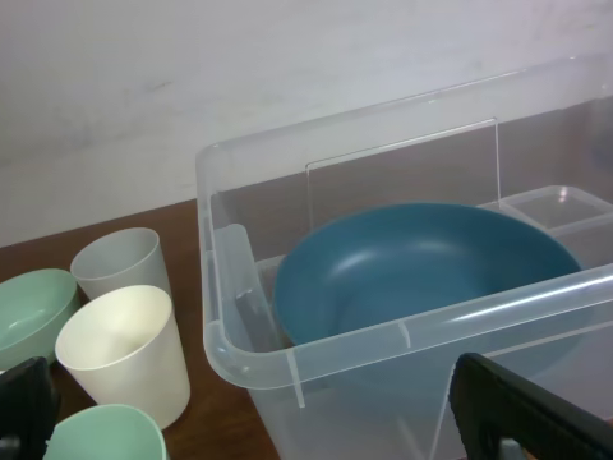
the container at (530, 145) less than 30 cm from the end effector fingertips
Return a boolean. False
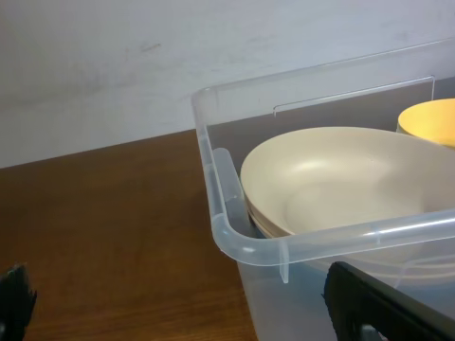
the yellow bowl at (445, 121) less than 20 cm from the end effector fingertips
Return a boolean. False
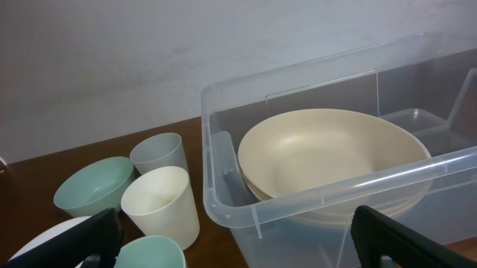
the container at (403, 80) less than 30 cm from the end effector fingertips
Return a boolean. False
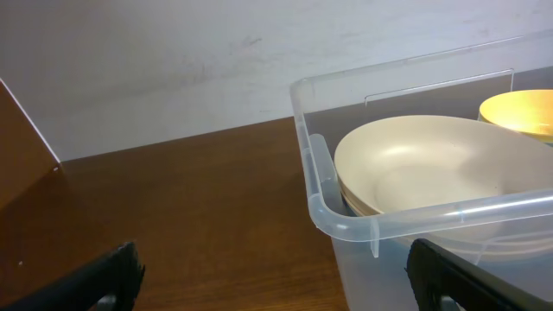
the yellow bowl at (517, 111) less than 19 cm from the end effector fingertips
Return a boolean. False
